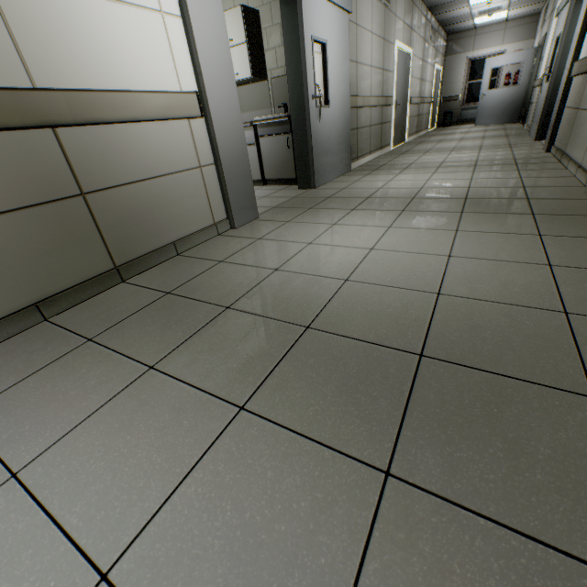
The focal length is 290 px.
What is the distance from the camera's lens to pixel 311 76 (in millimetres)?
3650

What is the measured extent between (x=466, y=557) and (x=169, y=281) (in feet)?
6.47

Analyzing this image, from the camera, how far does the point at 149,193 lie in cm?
218

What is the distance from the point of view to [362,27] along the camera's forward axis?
4.91 meters

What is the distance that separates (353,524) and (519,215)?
2657mm

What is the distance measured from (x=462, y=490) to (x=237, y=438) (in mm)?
631

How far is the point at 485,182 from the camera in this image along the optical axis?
3.42 metres

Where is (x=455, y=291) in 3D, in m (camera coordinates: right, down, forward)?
(0.84, -0.01, 1.51)

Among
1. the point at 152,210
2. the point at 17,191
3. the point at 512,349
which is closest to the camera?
the point at 512,349

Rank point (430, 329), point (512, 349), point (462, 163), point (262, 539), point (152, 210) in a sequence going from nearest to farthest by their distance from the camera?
point (262, 539) < point (512, 349) < point (430, 329) < point (152, 210) < point (462, 163)

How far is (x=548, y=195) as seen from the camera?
107 inches

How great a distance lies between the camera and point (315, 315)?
1.46 metres

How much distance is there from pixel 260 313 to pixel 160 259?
1.23 m

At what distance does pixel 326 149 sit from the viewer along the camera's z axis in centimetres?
430

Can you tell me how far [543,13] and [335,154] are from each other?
11.0 meters

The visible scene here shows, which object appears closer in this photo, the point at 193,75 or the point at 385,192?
the point at 193,75

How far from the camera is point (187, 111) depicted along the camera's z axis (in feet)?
7.48

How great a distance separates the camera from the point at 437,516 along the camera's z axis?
690 mm

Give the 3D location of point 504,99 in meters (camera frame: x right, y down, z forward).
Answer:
(7.24, -6.65, 10.05)

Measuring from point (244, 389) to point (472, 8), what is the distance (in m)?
13.3

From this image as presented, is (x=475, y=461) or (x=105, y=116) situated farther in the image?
(x=105, y=116)

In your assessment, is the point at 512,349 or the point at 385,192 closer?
the point at 512,349

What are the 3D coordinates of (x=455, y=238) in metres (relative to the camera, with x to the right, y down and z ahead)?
(1.16, -0.39, 2.10)
